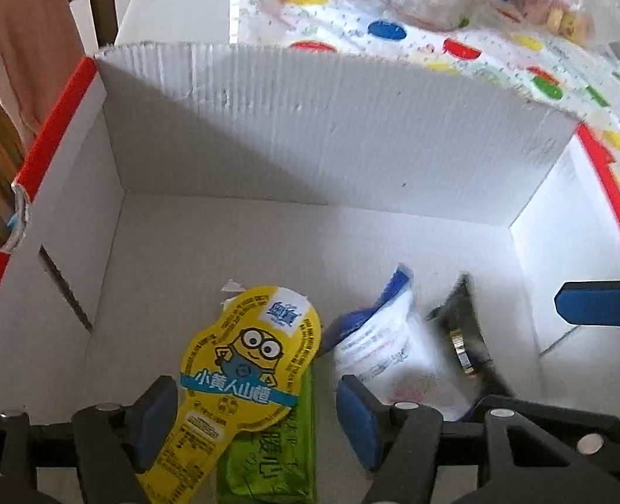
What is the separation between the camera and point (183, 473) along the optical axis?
0.157m

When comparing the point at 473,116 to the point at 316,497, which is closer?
the point at 316,497

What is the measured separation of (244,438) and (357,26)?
17.38 inches

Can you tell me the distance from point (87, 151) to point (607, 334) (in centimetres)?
28.2

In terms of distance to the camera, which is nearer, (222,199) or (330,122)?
(330,122)

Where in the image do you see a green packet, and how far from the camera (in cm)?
(274,451), 17.7 cm

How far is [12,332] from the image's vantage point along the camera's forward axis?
129mm

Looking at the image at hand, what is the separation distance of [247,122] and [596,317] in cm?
19.8

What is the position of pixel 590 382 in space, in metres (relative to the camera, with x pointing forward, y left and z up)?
(0.195, -0.155, -0.067)

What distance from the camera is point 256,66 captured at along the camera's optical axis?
0.206m

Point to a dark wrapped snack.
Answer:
[469, 340]

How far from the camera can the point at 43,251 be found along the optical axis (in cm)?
15.6

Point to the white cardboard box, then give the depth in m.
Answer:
(322, 135), 0.242 m

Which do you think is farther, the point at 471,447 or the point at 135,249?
the point at 135,249

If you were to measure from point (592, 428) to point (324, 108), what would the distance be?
19.4cm

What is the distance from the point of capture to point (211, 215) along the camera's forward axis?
27.0 cm

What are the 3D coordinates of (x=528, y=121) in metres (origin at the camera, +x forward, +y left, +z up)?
(0.227, -0.129, 0.077)

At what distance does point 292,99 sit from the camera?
0.223m

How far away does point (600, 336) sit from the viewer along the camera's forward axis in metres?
0.194

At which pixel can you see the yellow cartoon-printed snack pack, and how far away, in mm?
[245,376], 185 mm

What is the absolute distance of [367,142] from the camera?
0.247 metres
